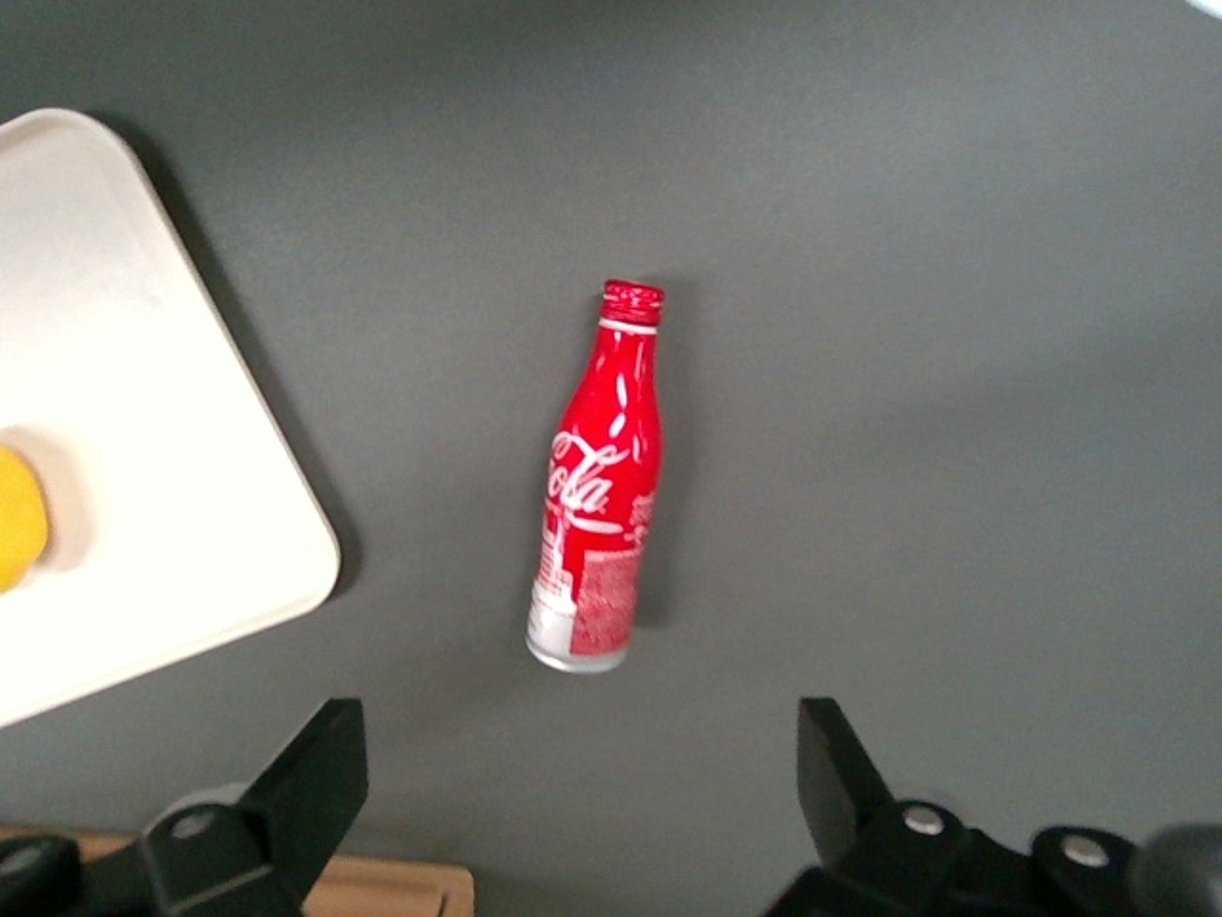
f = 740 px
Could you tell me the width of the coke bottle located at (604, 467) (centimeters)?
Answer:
5.0 cm.
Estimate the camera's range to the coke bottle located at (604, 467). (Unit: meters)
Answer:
0.327 m.
